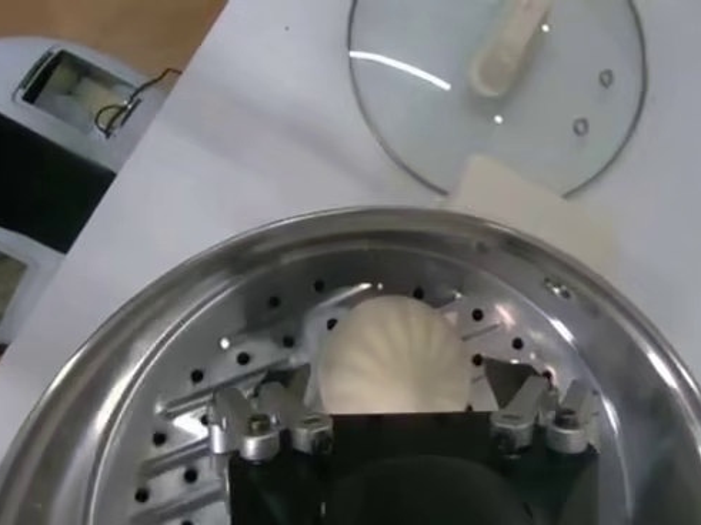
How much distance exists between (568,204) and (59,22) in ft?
4.049

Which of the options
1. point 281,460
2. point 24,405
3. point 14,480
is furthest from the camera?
point 24,405

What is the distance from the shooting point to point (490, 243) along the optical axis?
0.250 meters

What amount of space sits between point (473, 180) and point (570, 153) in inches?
3.73

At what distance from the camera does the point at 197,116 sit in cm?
40.5

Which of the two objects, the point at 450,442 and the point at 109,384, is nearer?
the point at 450,442

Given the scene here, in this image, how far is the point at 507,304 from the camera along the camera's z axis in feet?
0.858

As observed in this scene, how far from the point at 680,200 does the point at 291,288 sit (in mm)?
382

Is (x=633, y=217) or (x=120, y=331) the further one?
(x=633, y=217)

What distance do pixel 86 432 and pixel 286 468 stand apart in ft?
0.513

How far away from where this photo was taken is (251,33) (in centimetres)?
41.2

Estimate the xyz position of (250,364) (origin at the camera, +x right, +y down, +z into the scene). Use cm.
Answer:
(-5.6, 5.8, 27.0)

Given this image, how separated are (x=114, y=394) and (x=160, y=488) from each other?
0.058 metres

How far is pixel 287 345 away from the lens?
274 mm

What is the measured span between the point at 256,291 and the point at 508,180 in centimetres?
25.9

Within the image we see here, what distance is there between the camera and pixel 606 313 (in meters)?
0.236

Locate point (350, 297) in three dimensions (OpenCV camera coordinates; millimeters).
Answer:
(1, 20, 271)

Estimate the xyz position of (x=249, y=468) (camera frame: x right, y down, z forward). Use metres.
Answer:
(-0.030, 0.062, 0.142)

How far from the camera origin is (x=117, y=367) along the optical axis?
0.249 meters

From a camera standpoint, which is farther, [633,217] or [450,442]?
[633,217]

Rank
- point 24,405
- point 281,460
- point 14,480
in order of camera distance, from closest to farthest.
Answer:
1. point 281,460
2. point 14,480
3. point 24,405

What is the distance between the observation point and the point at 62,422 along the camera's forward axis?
0.238 m

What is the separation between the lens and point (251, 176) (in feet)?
1.326
